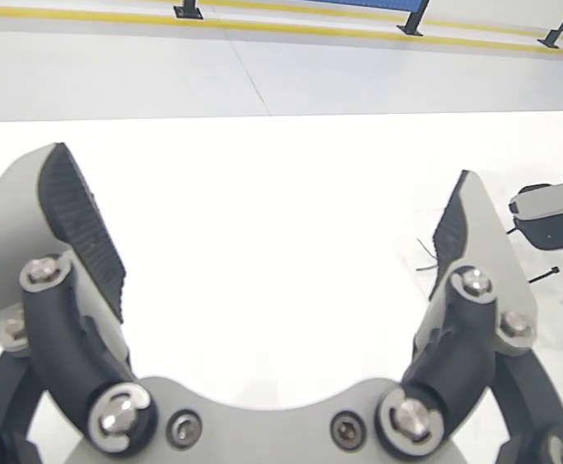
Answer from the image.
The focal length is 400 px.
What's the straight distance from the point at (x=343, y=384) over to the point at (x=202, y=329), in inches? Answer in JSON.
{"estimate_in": 3.6}
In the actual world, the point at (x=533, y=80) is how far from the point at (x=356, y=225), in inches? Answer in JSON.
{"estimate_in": 105.8}
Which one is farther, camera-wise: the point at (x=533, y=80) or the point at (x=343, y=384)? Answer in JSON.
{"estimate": "point at (x=533, y=80)"}
